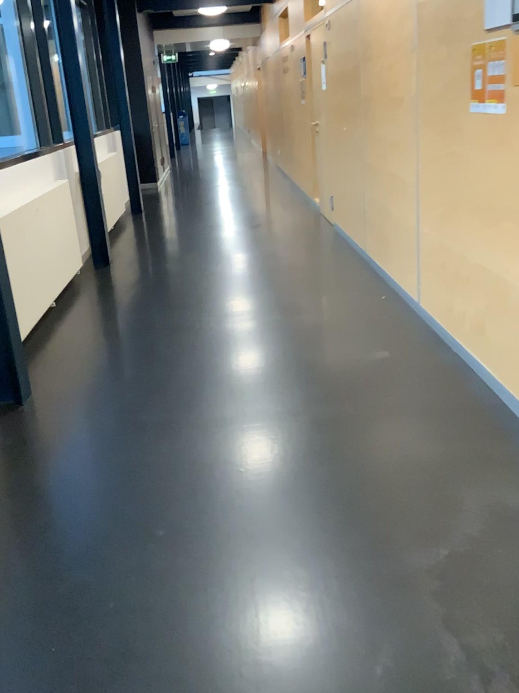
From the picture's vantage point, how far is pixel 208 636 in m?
2.00

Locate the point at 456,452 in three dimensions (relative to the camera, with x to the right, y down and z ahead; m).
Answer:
(0.77, 0.41, 2.85)

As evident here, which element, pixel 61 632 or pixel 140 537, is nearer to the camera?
pixel 61 632

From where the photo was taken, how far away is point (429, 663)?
6.09 ft

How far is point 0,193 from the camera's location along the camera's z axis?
441 centimetres

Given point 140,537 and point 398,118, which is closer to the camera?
point 140,537

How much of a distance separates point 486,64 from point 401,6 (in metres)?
1.47

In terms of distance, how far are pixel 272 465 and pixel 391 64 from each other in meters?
2.94

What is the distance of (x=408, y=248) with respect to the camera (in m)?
4.63

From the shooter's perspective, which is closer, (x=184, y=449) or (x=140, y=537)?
(x=140, y=537)

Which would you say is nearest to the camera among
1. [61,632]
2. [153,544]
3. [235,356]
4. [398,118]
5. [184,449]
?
[61,632]

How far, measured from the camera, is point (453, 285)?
3.79 metres

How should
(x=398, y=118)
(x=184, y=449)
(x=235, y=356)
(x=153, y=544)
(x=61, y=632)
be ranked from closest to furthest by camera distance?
(x=61, y=632) < (x=153, y=544) < (x=184, y=449) < (x=235, y=356) < (x=398, y=118)

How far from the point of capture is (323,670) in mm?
1857

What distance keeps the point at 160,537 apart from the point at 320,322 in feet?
7.46

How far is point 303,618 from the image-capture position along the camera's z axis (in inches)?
80.3

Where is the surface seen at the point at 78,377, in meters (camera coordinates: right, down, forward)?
(-0.98, 0.17, 3.93)

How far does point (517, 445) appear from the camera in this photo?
2.86m

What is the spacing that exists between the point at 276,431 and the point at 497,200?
4.54 feet

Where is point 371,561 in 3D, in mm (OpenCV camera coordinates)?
(345, 660, 2257)

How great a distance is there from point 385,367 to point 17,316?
2246mm

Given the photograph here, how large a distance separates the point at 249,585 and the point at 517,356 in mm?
1559

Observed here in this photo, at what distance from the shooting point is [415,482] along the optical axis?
266 centimetres
